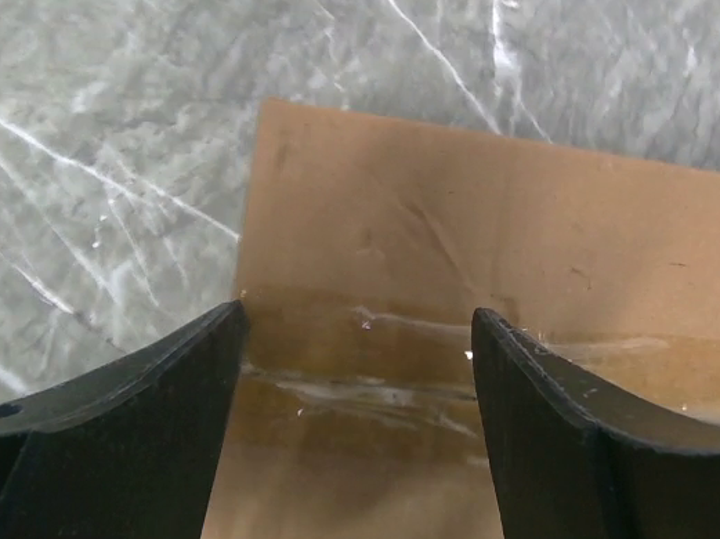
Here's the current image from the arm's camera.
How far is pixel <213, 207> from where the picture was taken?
260 mm.
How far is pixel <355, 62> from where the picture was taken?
268 mm.
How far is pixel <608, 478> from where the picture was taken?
61 mm.
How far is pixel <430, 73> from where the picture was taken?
270 mm.
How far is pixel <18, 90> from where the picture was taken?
258 mm.
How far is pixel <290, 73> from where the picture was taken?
266 mm.
